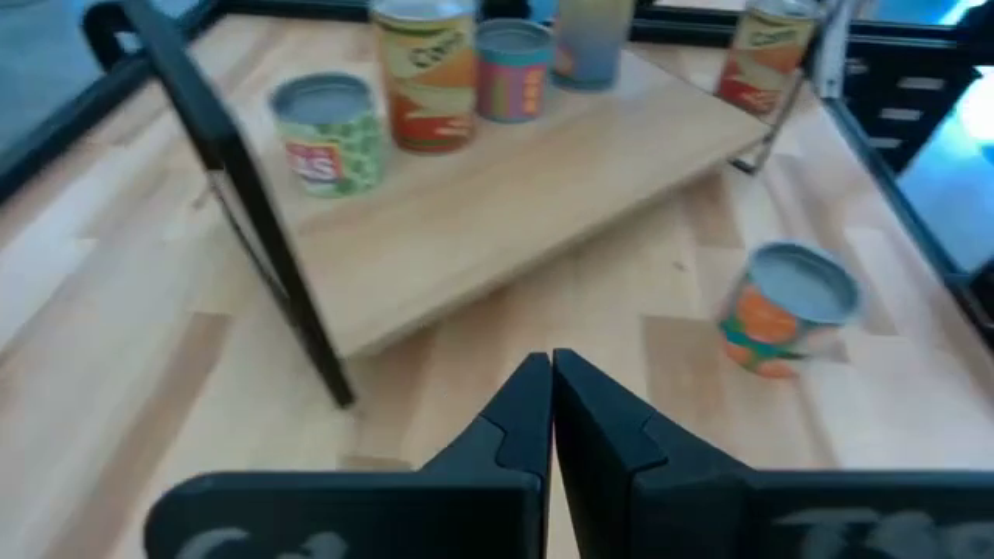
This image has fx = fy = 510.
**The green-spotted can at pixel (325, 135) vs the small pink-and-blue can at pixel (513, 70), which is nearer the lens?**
The green-spotted can.

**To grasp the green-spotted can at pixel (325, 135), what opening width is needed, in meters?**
0.061m.

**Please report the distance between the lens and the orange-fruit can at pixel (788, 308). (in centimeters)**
27.8cm.

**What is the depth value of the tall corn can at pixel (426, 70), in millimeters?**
326mm.

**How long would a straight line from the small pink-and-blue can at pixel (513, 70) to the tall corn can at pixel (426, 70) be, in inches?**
3.1in.

